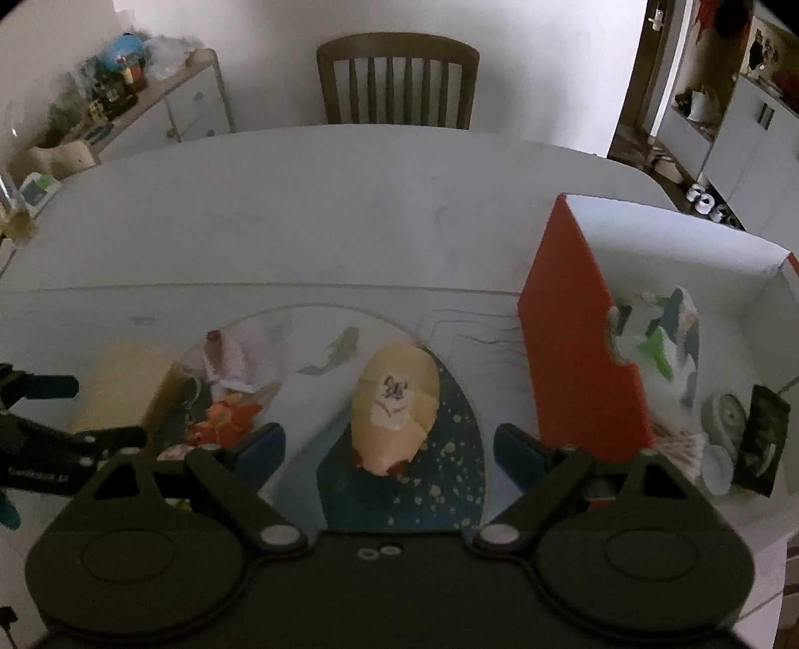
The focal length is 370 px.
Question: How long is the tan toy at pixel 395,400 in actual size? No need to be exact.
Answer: 0.08 metres

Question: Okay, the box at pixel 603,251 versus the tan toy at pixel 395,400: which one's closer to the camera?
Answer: the tan toy

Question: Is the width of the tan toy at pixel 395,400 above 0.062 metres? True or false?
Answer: false

